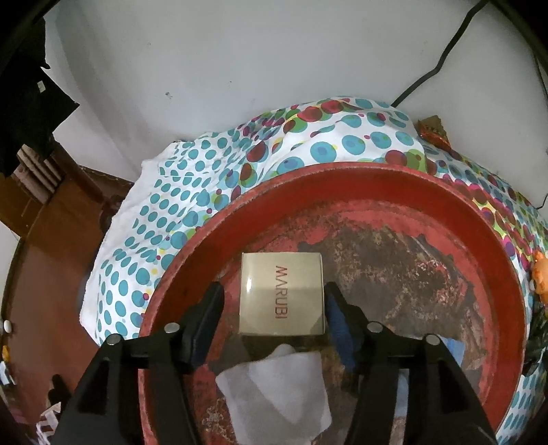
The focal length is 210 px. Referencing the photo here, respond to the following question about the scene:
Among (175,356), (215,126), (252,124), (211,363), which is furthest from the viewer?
(215,126)

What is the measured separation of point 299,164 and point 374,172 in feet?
0.211

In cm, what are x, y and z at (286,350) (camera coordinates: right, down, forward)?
(0.7, 6.4, 10.1)

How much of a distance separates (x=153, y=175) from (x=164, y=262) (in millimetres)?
265

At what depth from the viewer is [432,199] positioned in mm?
147

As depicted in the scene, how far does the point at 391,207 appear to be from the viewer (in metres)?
0.168

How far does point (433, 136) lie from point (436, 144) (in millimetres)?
13

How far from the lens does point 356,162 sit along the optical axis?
0.150 meters

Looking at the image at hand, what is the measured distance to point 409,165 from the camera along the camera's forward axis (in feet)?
0.570

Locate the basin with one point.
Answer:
(493, 260)

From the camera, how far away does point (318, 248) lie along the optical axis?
15.8 cm

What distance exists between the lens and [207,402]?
0.107 m

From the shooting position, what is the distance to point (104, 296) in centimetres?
25.5

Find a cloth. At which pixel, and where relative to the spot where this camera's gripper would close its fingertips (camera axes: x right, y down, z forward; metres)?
[274,387], offset (0.001, 0.039, -0.050)

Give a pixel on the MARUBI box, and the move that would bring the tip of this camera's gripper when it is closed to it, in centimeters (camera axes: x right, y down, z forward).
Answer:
[282,293], offset (0.5, -0.4, -2.9)

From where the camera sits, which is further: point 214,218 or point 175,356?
point 214,218

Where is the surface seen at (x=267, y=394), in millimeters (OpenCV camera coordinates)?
(-3, 77, 78)

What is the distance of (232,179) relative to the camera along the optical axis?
274mm

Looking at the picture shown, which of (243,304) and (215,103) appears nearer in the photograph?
(243,304)

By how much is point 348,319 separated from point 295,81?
0.318 m
